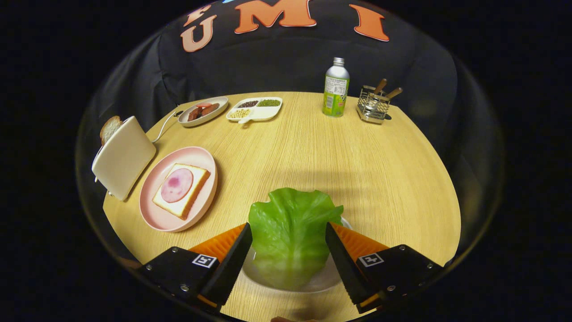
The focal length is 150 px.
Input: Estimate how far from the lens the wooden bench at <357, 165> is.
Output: I'd estimate 257 mm.
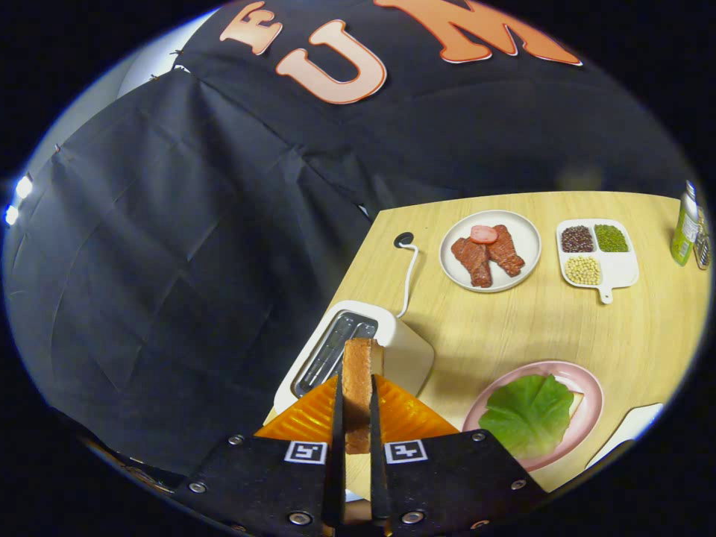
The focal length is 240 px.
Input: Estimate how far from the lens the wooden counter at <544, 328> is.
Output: I'd estimate 277 mm.
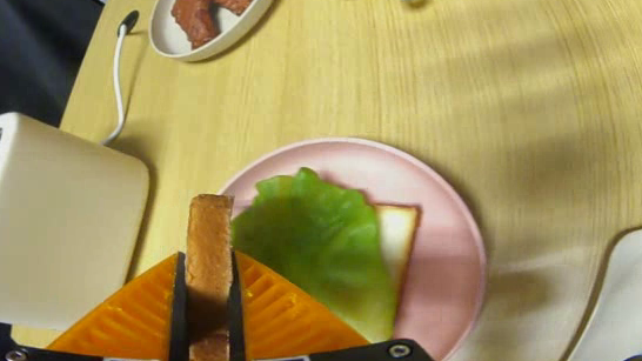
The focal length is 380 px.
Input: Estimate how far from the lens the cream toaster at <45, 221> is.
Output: I'd estimate 249 mm.
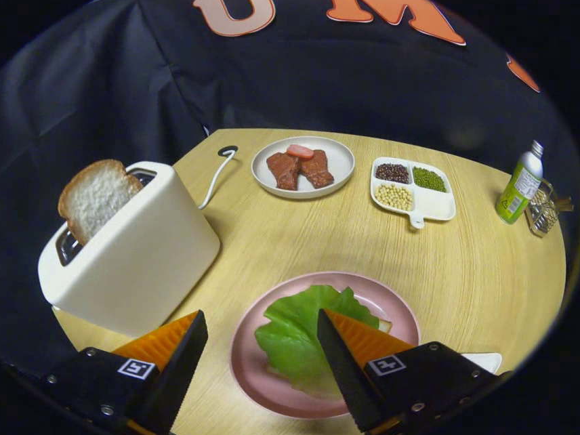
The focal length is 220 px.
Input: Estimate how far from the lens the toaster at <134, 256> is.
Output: I'd estimate 173 mm.
